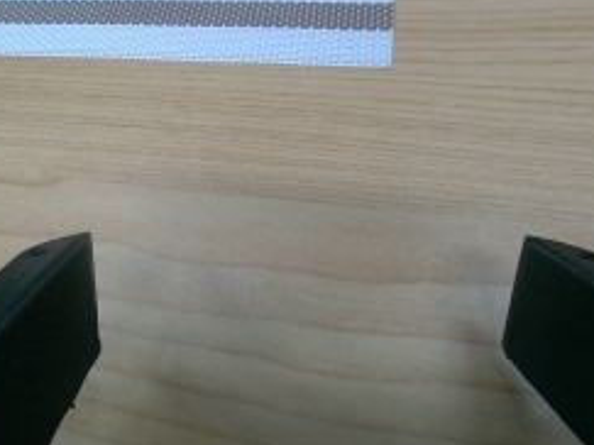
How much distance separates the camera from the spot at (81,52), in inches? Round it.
6
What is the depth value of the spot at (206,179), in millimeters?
135
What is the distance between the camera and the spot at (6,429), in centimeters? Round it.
6
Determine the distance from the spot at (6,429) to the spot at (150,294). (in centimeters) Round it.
6
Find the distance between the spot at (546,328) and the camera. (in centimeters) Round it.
9
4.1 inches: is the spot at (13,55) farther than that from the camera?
Yes
